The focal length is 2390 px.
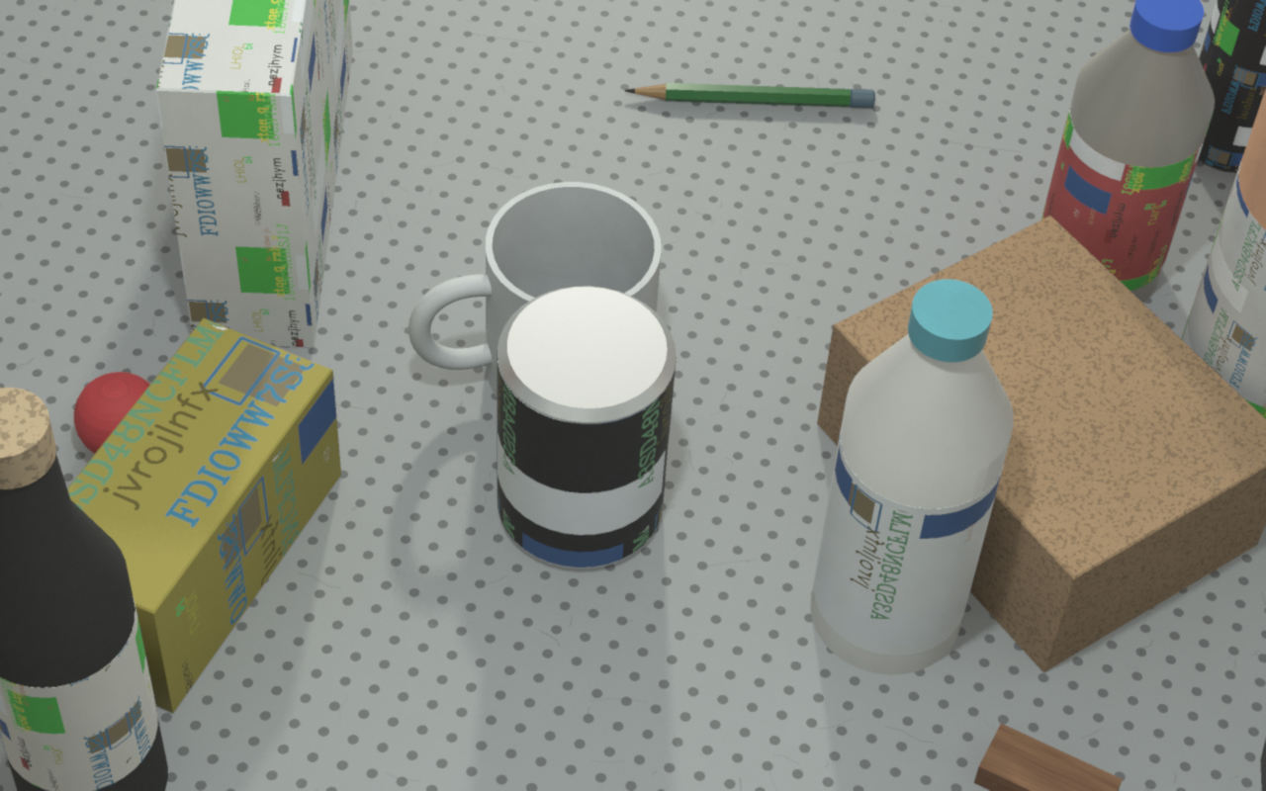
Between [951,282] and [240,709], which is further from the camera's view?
[240,709]

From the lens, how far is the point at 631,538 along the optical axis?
1.04 meters

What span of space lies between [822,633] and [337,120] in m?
0.37

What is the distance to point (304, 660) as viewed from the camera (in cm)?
101.1

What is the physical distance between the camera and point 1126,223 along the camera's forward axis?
1109mm

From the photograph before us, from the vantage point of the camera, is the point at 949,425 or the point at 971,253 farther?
the point at 971,253

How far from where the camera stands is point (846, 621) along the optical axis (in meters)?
1.00

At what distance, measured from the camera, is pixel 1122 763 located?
1.00 m

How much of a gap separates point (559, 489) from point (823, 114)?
12.88 inches

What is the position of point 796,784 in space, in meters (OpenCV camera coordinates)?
(0.067, 0.160, 0.984)

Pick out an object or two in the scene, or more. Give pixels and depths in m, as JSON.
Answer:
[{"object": "bottle", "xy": [1133, 142], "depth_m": 1.070}, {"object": "box", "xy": [211, 489], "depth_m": 0.973}]

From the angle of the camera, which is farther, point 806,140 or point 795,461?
point 806,140

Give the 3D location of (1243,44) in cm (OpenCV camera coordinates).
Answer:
(29.6, -17.0, 115.8)

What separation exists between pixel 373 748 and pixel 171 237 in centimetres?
30.8

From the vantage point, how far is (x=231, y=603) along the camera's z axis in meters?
1.01

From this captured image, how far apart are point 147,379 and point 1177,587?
47.6cm

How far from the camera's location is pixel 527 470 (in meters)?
1.00

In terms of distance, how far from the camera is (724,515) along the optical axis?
1070mm
